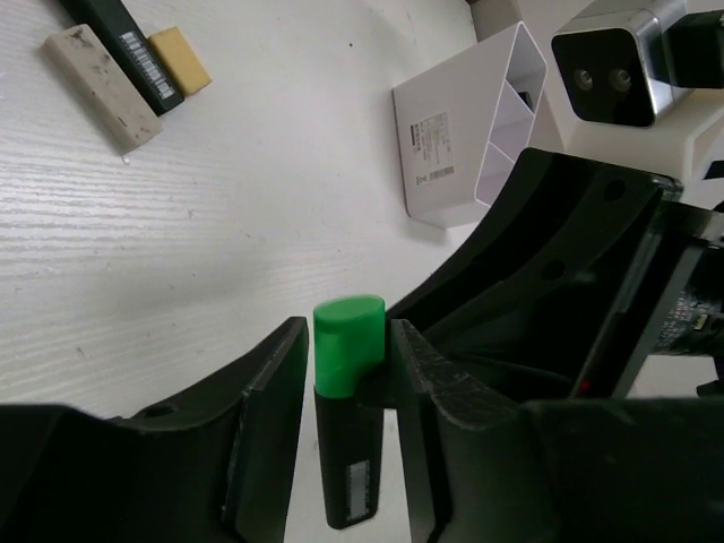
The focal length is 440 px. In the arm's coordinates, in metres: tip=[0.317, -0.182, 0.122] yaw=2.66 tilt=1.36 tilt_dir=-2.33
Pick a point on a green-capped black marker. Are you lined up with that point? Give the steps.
Green-capped black marker: at (347, 322)
Going straight down, the gripper lands at: (167, 358)
Error right in the picture ≈ -0.004 m
Error up in the picture ≈ 0.000 m
Picture right, in the arm's axes = (cos(yaw), sin(yaw)) = (cos(2.66), sin(2.66)) = (-0.886, 0.463)
Picture up, in the arm's axes = (-sin(yaw), cos(yaw)) = (-0.463, -0.886)
Move = error right · picture right + error up · picture up = -0.004 · (-0.886, 0.463) + 0.000 · (-0.463, -0.886) = (0.004, -0.002) m
Goal = tip + move = (0.317, -0.182) + (0.004, -0.002) = (0.321, -0.184) m
Distance to move = √(0.004² + (-0.002)²) = 0.004 m
Lined up (within 0.02 m)? 0.004 < 0.02, so yes
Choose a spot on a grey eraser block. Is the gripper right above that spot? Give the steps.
Grey eraser block: at (76, 50)
Going straight down, the gripper lands at: (167, 358)
Error right in the picture ≈ -0.072 m
Error up in the picture ≈ 0.126 m
Picture right, in the arm's axes = (cos(yaw), sin(yaw)) = (cos(2.66), sin(2.66)) = (-0.886, 0.463)
Picture up, in the arm's axes = (-sin(yaw), cos(yaw)) = (-0.463, -0.886)
Move = error right · picture right + error up · picture up = -0.072 · (-0.886, 0.463) + 0.126 · (-0.463, -0.886) = (0.005, -0.145) m
Goal = tip + move = (0.317, -0.182) + (0.005, -0.145) = (0.322, -0.327) m
Distance to move = √(0.005² + (-0.145)²) = 0.145 m
Lined up (within 0.02 m)? 0.145 ≥ 0.02, so no
